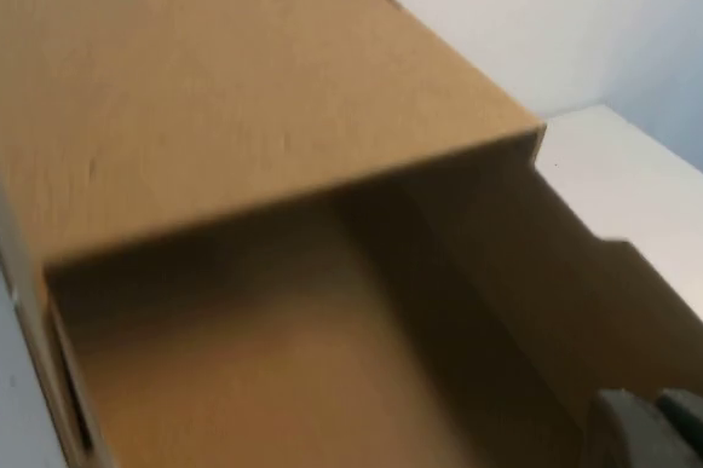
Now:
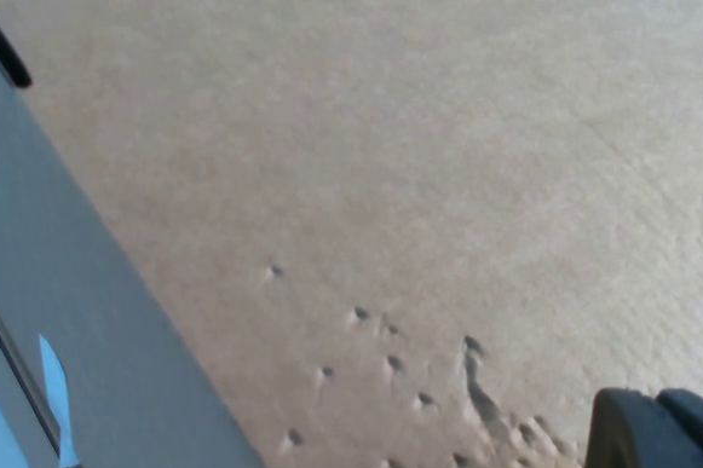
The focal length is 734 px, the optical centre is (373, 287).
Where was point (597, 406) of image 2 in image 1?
on the gripper
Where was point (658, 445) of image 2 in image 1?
on the gripper
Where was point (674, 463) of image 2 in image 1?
on the gripper
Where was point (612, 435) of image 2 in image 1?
on the gripper
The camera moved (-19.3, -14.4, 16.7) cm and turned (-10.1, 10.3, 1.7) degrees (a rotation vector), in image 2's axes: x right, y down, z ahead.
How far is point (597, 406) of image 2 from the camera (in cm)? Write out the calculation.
Match in image 1: it moves with the camera, so can't triangulate
Estimated depth ~ 11.5 cm
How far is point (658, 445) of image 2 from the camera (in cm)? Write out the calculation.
Match in image 1: it moves with the camera, so can't triangulate
Estimated depth ~ 9.6 cm
